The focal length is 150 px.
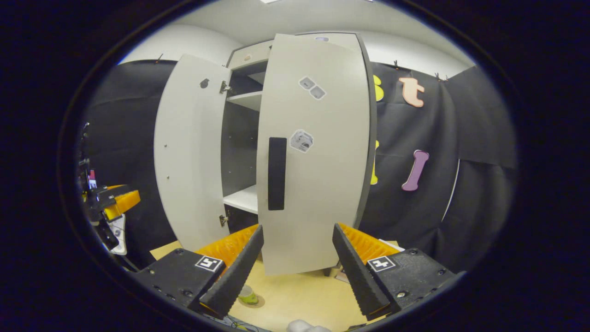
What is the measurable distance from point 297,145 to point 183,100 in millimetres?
354

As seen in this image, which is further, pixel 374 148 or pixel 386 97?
pixel 386 97

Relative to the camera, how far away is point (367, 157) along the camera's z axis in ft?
1.063

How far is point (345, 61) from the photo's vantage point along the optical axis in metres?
0.264

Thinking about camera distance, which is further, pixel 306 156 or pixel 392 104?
pixel 392 104

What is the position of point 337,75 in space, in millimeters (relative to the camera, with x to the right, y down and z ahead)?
(96, -248, 269)

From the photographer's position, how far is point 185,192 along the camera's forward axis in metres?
0.349

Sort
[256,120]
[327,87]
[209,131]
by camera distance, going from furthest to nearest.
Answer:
[256,120]
[209,131]
[327,87]

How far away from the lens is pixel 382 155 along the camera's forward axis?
793 mm

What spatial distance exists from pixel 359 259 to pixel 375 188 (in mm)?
886

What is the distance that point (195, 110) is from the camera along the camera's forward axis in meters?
0.328

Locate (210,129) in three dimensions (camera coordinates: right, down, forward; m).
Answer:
(-0.284, -0.151, 0.415)

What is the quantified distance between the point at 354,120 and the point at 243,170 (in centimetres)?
53.2

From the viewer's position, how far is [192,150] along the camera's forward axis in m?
0.358

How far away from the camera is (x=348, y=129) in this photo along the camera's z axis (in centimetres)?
30.2

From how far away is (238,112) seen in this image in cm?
54.3

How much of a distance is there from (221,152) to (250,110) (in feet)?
0.902
